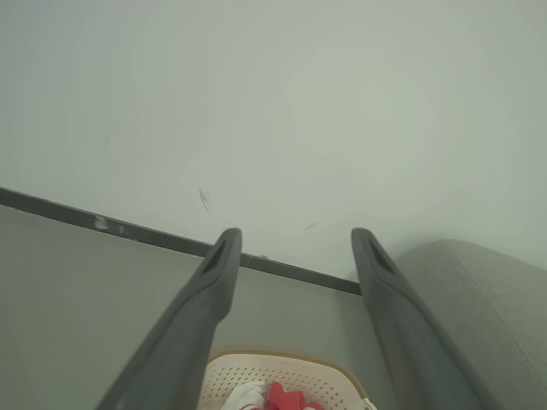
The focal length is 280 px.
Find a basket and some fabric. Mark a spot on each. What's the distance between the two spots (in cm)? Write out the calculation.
Basket: pixel (240, 366), depth ≈ 42.6 cm
Fabric: pixel (245, 393), depth ≈ 44.2 cm
Offset across the image ≈ 5.6 cm
Depth offset = 44.2 − 42.6 = 1.6 cm
Straight-line distance = √(offset across the image² + depth offset²) = √(5.6² + 1.6²) = 5.8 cm
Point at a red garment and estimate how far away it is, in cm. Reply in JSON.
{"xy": [280, 396], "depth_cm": 44.1}
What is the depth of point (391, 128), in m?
0.552
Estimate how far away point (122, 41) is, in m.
0.426
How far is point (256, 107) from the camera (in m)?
0.507
